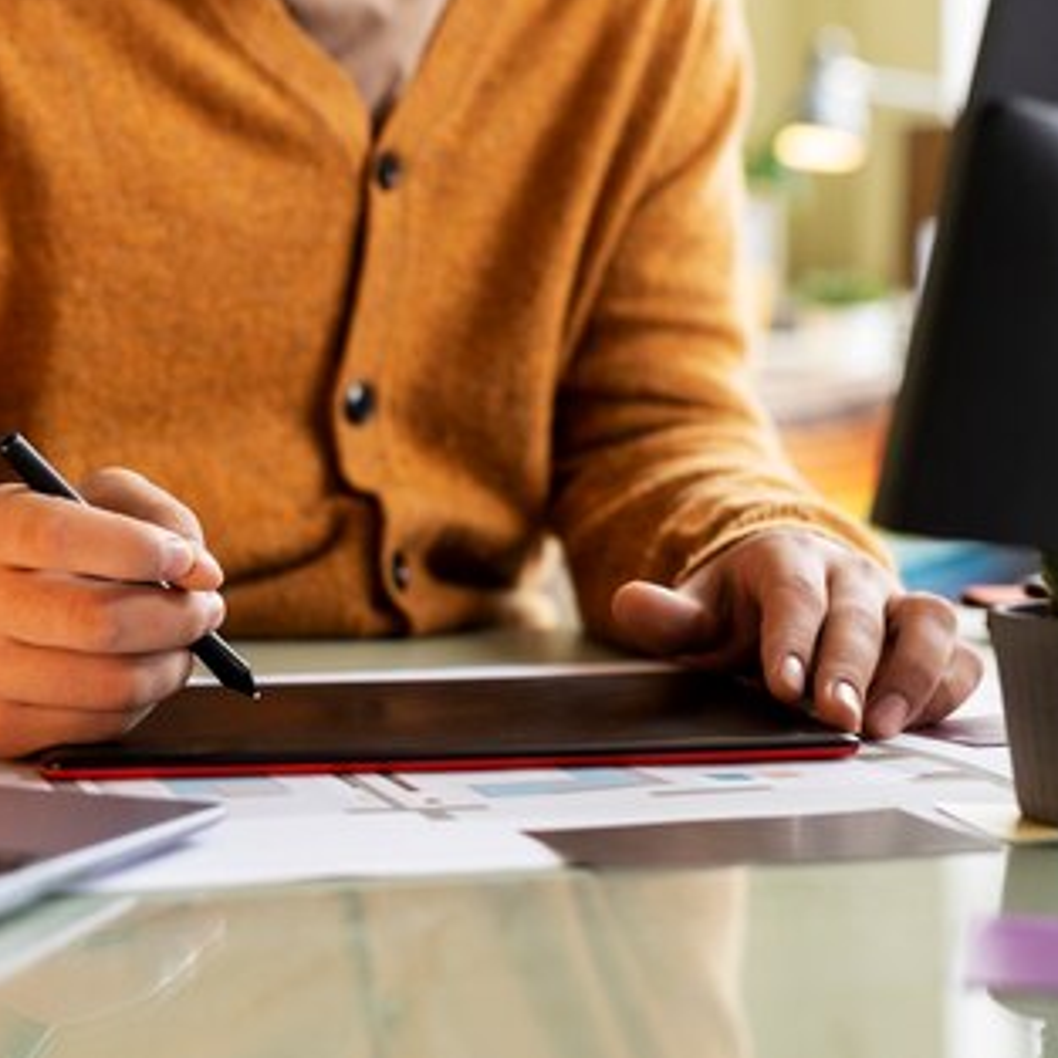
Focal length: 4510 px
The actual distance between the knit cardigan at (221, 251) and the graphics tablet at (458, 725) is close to 0.7 m.
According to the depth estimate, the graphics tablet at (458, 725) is 1.8 m from the camera.
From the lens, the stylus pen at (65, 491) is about 1.8 m away.
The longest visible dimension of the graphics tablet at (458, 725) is 0.3 m.
